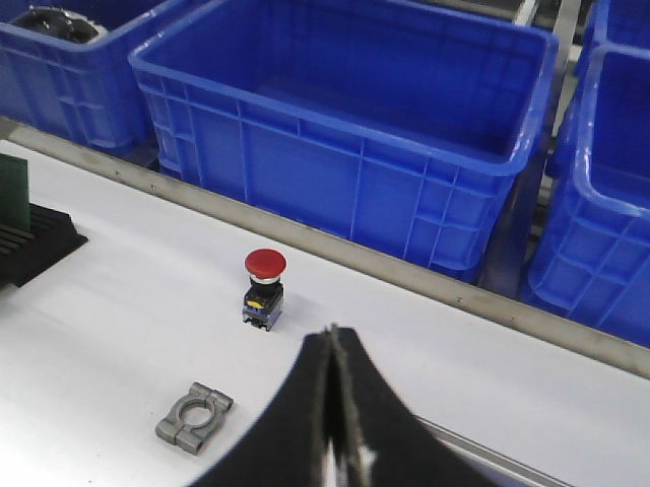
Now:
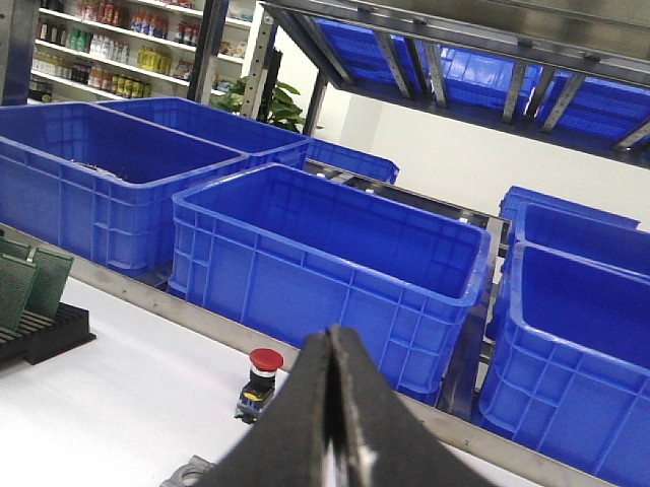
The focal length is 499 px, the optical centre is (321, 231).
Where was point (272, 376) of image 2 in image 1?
[276, 282]
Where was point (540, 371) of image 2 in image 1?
[609, 248]
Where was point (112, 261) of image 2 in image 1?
[93, 139]
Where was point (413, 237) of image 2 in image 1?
[455, 55]
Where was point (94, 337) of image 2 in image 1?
[86, 240]
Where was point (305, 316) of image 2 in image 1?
[315, 191]
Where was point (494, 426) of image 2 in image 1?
[545, 303]
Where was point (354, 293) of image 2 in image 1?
[368, 165]
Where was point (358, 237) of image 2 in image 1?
[384, 63]
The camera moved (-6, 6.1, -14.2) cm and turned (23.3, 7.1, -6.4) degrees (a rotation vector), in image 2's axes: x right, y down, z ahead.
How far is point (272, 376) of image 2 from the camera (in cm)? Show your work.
Same point in image 1: (276, 282)
Lens distortion: small
Corrected for the turn = (276, 282) rotated by (-23.3, -7.1, 6.4) degrees = (182, 502)
Parallax in y = 502 - 376 = 126 px
Pixels from centre = 502 - 231 = 271 px
Depth = (focal length * move down - pixels from centre * move ahead) / parallax = (499 * 6.1 - 271 * (-14.2)) / 126 = (3043.9 - (-3848.2)) / 126 = 6892.1 / 126 = 54.7 cm
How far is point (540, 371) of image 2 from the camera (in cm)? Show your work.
Same point in image 1: (609, 248)
Lens distortion: small
Corrected for the turn = (609, 248) rotated by (-23.3, -7.1, 6.4) degrees = (543, 490)
Parallax in y = 490 - 371 = 119 px
Pixels from centre = 490 - 231 = 259 px
Depth = (focal length * move down - pixels from centre * move ahead) / parallax = (499 * 6.1 - 259 * (-14.2)) / 119 = (3043.9 - (-3677.8)) / 119 = 6721.7 / 119 = 56.5 cm
